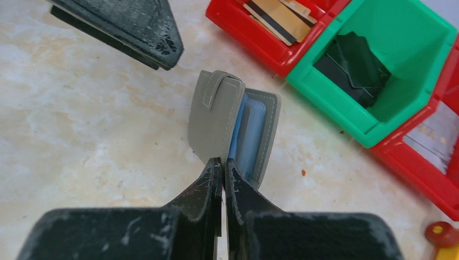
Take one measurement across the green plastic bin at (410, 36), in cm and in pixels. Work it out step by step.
Physical size: about 12.0 cm
Opposite edges: (331, 23), (427, 101)
Size in the image = sqrt((427 - 331)^2 + (101 - 23)^2) = 124 px
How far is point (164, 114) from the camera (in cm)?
24.8
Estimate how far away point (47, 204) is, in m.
0.198
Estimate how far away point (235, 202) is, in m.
0.080
